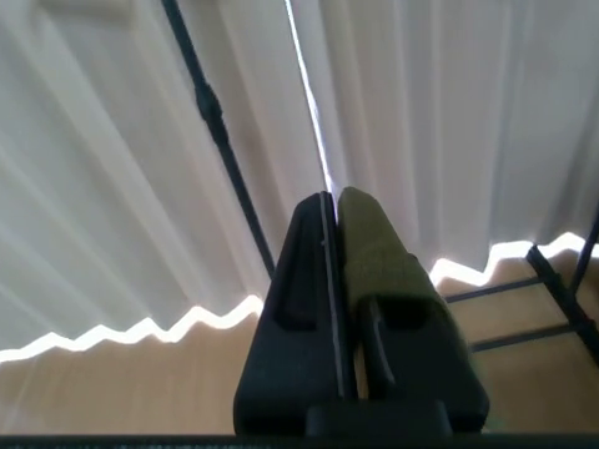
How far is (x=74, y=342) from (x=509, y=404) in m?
1.417

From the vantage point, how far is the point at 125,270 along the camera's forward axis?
1.222 metres

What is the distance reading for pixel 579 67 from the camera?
2.842 ft

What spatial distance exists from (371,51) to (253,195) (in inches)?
17.43

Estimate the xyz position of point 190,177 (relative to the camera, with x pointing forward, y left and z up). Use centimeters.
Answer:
(103.6, 27.3, 11.9)

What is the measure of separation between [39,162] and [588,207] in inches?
57.52

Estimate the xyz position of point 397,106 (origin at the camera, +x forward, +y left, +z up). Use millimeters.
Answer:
(882, -216, 257)

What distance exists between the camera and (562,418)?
37.52 inches

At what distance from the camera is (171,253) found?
120.2cm

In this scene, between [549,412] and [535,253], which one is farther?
[535,253]

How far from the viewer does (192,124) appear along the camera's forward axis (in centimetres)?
93.2

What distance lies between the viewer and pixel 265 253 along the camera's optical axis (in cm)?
91.9

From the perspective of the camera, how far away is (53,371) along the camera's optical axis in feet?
4.681

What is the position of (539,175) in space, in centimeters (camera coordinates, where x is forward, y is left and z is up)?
(106.9, -64.3, 13.2)

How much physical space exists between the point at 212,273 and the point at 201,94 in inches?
28.05

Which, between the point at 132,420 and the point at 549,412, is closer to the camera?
the point at 549,412

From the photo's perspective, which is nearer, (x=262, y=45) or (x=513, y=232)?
(x=262, y=45)

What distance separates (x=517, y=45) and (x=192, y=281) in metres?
1.055

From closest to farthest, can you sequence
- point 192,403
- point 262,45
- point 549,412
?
point 262,45
point 549,412
point 192,403

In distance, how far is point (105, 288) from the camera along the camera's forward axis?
4.176 ft

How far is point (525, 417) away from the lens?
972 millimetres

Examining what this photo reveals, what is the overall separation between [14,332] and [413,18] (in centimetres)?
158.6

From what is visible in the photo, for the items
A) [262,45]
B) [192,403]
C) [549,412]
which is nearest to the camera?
[262,45]
